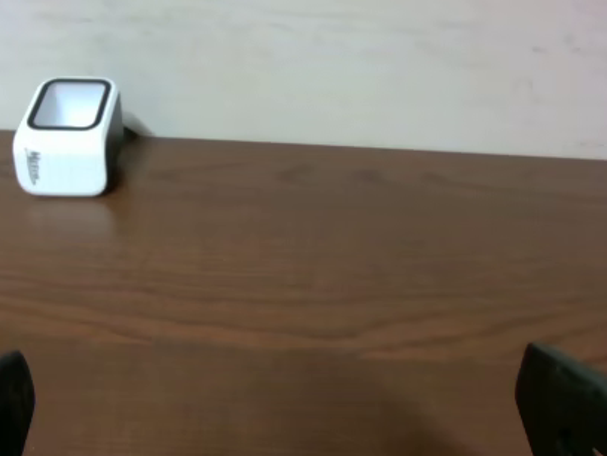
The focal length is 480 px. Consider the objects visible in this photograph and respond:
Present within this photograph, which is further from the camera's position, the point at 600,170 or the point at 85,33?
the point at 600,170

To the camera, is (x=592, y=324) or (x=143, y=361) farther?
(x=592, y=324)

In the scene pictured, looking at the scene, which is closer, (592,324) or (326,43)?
(592,324)

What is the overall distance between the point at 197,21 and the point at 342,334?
399 millimetres

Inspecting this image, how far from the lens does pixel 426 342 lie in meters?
0.341

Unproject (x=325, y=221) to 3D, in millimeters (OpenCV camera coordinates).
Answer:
(20, -7, 465)

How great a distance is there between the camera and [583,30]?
0.566 metres

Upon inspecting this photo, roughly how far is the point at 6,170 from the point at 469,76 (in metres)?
0.544

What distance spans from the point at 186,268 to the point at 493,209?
31.9 centimetres

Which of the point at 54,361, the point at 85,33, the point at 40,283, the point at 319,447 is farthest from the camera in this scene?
the point at 85,33

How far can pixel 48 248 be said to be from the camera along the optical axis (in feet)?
1.293

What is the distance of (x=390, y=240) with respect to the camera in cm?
44.6

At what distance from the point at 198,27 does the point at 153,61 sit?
0.069 m

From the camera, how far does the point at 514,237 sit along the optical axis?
18.31 inches

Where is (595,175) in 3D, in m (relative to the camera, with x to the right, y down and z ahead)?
(0.351, -0.064, 0.605)

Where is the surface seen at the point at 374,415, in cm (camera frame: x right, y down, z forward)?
(4.0, 10.9, 28.7)

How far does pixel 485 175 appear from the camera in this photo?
0.581 metres

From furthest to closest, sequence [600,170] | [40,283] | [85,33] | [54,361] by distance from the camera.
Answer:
[600,170]
[85,33]
[40,283]
[54,361]

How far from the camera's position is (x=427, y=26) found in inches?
21.88

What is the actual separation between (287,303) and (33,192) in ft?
0.944

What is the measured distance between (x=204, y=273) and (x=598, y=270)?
1.097 feet

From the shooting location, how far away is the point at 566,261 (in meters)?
0.438

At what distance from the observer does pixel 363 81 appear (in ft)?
1.921
